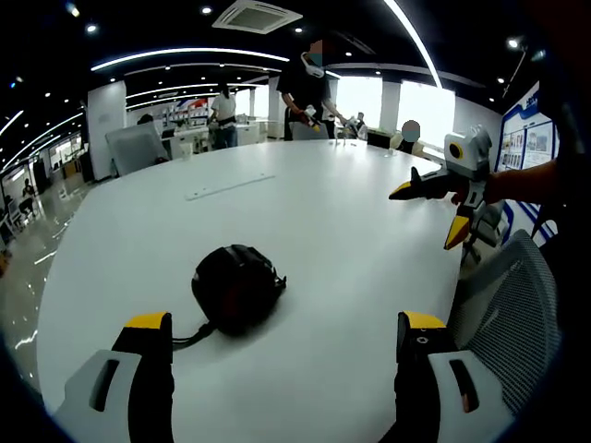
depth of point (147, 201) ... 46.1 centimetres
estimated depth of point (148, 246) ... 30.1 centimetres
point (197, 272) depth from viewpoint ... 16.9 centimetres
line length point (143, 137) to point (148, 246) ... 106.6 centimetres
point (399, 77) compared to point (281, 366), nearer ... point (281, 366)
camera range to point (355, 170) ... 78.7 centimetres
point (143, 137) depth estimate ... 88.1 centimetres
